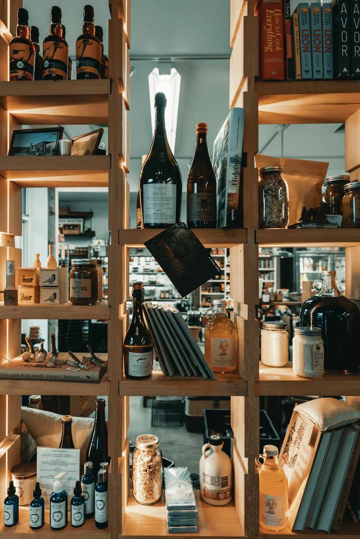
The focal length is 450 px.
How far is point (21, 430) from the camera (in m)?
1.413
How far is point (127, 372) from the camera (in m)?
1.208
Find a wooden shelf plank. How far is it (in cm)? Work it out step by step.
Location: (202, 235)
Opposite edges: (118, 236), (246, 237)
Span in pixels = sqrt((246 - 118)**2 + (237 - 236)**2) = 128 px
Physical span ~ 32.9 cm
Distance = focal length * physical span / span in pixels = 450 * 32.9 / 128 = 115.7 cm
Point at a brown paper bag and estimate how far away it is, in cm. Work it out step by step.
Location: (299, 181)
Opposite edges: (259, 153), (316, 207)
Span in pixels = sqrt((316 - 259)**2 + (207 - 153)**2) = 79 px
Physical span ~ 22.3 cm
Distance = focal length * physical span / span in pixels = 450 * 22.3 / 79 = 127.0 cm
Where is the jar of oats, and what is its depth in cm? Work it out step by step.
Location: (147, 470)
Opposite edges: (147, 434), (147, 504)
Span in pixels = 504 - 434 = 70 px
Physical span ~ 19.8 cm
Distance = focal length * physical span / span in pixels = 450 * 19.8 / 70 = 127.3 cm
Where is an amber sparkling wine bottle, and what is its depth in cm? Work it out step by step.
Location: (160, 177)
Opposite edges: (160, 92), (160, 228)
Span in pixels = 228 - 92 = 136 px
Physical span ~ 37.0 cm
Distance = focal length * physical span / span in pixels = 450 * 37.0 / 136 = 122.4 cm
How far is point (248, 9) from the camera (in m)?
1.179
